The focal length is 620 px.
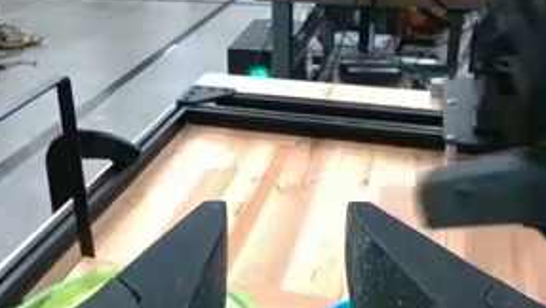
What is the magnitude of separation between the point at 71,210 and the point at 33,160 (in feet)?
6.957

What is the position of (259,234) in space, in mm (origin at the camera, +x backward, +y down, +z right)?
(-543, 70, -12)

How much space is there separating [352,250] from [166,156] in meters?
0.590

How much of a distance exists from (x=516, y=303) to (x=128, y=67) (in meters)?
3.491

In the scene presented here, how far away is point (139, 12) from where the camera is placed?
4548mm

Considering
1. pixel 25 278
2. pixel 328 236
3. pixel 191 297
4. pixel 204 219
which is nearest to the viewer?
pixel 191 297

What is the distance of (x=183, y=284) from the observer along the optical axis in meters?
0.073

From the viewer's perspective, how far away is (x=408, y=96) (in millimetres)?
812

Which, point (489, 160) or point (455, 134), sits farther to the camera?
point (455, 134)

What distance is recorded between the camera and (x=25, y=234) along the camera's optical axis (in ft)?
6.591

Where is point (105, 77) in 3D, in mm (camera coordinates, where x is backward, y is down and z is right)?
(-3257, -415, -902)

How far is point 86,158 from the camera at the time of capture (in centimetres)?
61.7

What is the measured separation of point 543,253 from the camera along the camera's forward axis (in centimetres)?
52.2

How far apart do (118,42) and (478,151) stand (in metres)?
3.484

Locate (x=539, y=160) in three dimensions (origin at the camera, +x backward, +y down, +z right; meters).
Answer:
(-0.200, 0.002, 0.084)

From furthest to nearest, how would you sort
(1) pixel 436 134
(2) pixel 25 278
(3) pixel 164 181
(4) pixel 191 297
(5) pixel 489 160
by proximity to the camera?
(1) pixel 436 134 > (3) pixel 164 181 > (2) pixel 25 278 > (5) pixel 489 160 > (4) pixel 191 297

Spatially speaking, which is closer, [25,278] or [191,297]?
[191,297]

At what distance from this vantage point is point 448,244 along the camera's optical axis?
1.754ft

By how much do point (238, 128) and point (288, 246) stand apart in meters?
0.245

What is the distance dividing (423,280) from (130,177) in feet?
1.872

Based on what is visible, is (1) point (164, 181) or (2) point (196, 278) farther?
(1) point (164, 181)

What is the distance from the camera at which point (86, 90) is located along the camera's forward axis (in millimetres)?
3082

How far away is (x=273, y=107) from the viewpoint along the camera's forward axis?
0.769m
